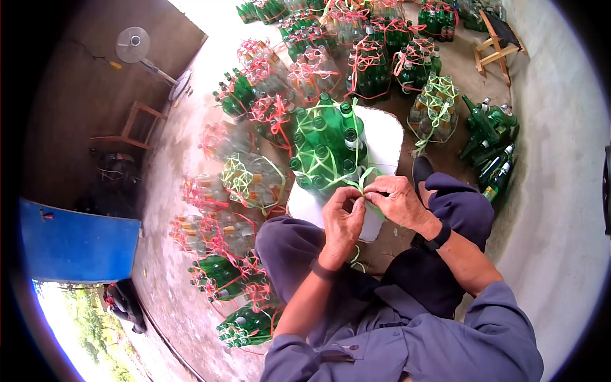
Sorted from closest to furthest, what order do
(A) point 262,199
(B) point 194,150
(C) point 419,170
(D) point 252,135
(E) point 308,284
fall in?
(E) point 308,284
(C) point 419,170
(A) point 262,199
(D) point 252,135
(B) point 194,150

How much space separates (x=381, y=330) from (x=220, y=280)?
78.3 cm

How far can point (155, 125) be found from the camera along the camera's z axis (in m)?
1.510

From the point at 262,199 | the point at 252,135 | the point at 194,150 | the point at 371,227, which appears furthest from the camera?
the point at 194,150

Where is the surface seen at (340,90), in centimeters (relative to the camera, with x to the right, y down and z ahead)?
(11.4, -53.5, 94.7)

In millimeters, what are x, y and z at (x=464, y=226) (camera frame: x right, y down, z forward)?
(285, 69, 303)

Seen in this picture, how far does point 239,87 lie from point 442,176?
43.93 inches

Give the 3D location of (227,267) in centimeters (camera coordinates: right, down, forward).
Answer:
(-46.9, 39.3, 88.1)

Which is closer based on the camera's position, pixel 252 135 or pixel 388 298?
pixel 388 298

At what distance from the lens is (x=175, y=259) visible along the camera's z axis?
1.148m

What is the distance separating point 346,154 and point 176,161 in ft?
5.073

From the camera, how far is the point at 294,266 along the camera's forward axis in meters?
0.387

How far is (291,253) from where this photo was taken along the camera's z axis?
0.379 metres

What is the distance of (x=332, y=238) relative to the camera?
337mm

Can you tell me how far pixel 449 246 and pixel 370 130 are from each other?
484mm

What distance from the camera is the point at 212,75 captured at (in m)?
1.396

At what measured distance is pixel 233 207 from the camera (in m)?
1.025

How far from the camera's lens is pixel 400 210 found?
309 millimetres

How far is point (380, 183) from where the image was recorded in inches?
13.35

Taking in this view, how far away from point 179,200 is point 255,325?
3.577ft

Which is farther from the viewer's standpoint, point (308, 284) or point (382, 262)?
point (382, 262)

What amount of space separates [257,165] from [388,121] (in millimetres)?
572

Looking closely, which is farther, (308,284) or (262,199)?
(262,199)
